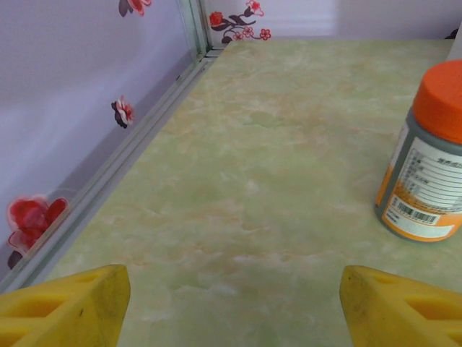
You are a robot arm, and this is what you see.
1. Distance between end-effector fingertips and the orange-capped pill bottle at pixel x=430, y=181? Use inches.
5.0 inches.
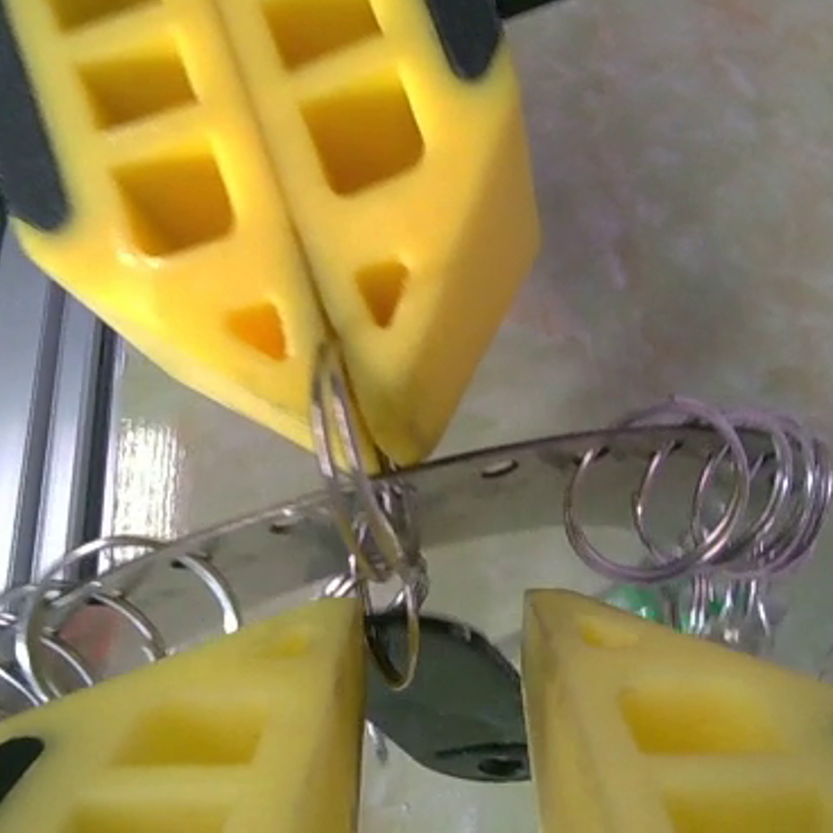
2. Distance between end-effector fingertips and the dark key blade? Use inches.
1.2 inches.
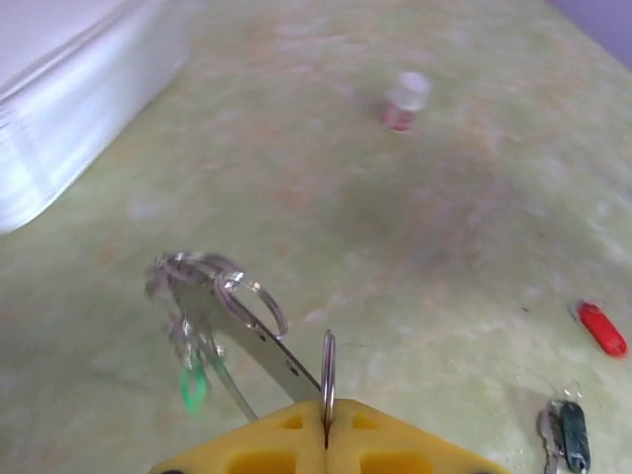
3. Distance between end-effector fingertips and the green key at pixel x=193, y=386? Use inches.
8.3 inches.
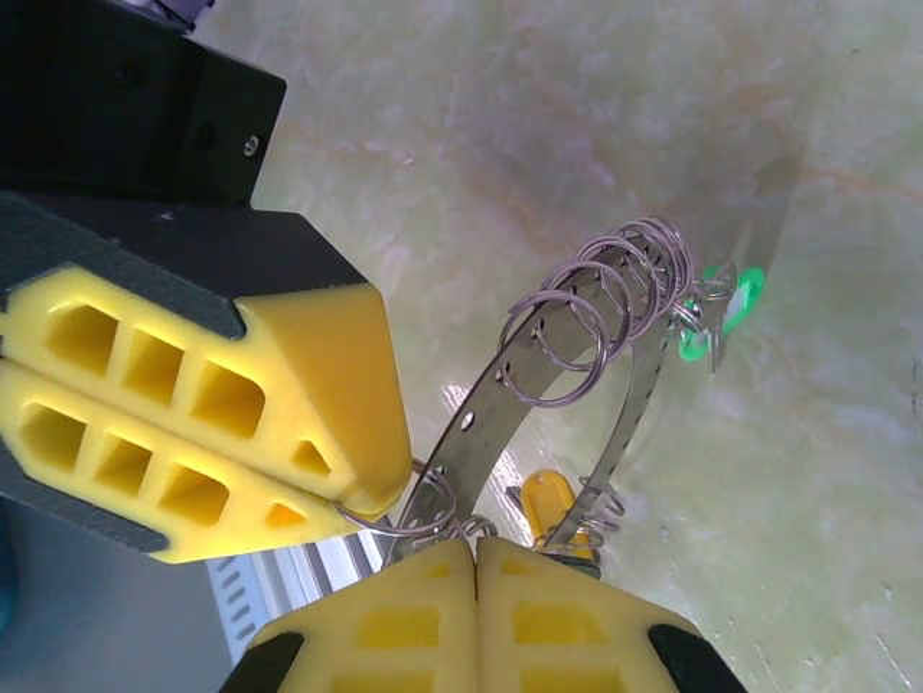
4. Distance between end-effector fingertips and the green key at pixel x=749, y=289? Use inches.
7.3 inches.
